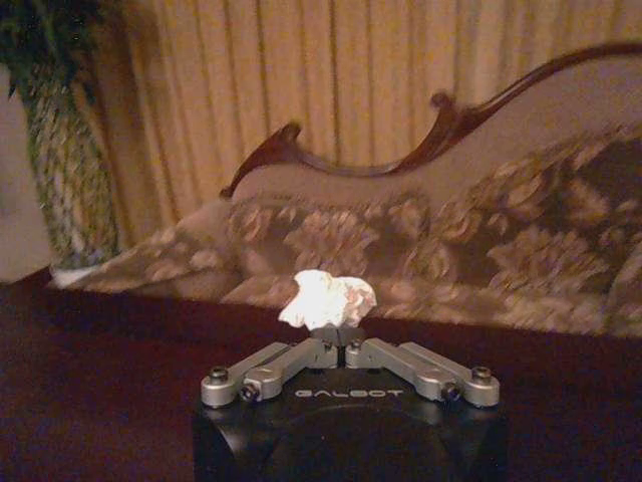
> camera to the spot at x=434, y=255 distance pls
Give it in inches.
49.0 in
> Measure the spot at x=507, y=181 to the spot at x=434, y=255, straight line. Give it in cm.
30.7 cm
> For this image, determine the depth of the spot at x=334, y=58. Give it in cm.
188.1 cm
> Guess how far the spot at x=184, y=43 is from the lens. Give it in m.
2.030 m
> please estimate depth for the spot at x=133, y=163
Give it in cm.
236.2 cm
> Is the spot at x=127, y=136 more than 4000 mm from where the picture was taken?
no
